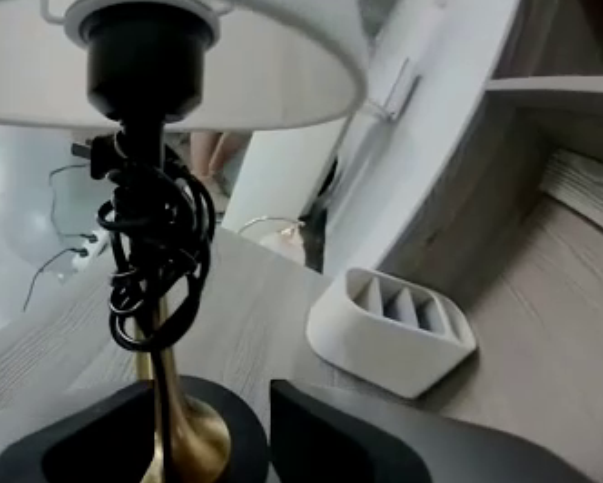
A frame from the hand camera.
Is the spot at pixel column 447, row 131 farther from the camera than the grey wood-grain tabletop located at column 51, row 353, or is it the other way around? spot at pixel column 447, row 131
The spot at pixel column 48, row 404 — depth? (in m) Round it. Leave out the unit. 0.13
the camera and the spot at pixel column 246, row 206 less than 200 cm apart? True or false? True.
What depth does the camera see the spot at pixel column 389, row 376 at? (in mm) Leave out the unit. 319
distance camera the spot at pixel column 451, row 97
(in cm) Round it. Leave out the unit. 68
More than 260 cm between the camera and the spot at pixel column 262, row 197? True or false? False.
